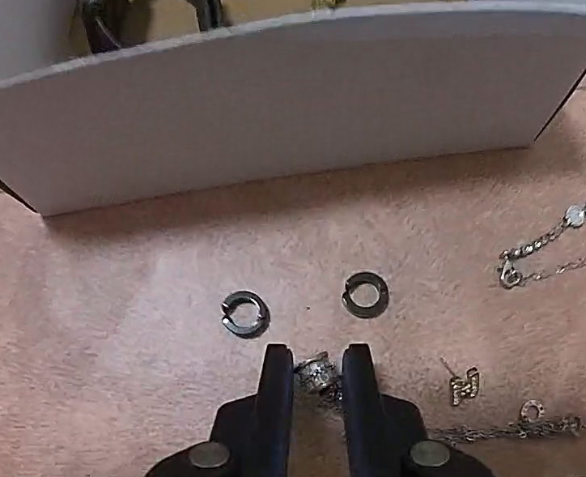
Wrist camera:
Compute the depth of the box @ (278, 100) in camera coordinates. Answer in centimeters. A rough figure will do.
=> 12
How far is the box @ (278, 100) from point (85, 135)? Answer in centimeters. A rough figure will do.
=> 5
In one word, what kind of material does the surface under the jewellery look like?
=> Fabric
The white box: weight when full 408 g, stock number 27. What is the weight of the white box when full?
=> The white box weighs 408 g when full.
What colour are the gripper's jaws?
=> The gripper's jaws are black.
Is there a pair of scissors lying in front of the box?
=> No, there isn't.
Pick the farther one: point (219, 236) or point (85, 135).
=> point (219, 236)
